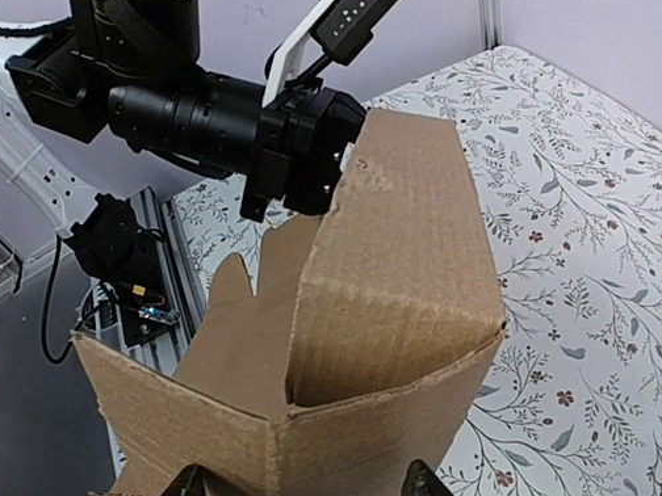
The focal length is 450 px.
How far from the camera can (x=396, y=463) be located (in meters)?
0.100

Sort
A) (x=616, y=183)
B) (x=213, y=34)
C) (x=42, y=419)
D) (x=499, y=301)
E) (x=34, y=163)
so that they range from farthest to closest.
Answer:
(x=213, y=34) > (x=616, y=183) > (x=42, y=419) > (x=34, y=163) > (x=499, y=301)

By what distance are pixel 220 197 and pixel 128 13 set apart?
49.2cm

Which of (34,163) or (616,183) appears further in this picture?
(616,183)

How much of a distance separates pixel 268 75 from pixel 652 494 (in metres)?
0.454

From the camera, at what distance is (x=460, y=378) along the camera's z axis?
0.092 m

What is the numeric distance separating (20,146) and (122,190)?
12.83 inches

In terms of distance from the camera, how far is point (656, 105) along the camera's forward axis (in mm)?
548

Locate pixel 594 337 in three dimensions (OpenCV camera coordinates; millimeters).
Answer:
(270, 90, 398)

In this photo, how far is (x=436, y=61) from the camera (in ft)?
2.690

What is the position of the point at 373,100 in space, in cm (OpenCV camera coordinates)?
(7.6, -25.5, 74.7)

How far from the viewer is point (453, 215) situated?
0.131 metres

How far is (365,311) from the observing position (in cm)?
9.6

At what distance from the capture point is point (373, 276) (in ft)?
0.324

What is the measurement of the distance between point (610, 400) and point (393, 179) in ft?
1.195

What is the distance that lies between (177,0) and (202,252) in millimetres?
439

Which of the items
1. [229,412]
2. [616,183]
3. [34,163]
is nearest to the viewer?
[229,412]

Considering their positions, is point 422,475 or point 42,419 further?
point 42,419

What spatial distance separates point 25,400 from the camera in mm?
494

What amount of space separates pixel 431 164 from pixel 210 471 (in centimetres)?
12.9

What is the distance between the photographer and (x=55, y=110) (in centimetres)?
25.1

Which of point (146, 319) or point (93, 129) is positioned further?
point (146, 319)

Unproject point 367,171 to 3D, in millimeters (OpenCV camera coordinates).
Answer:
(12, -25, 147)
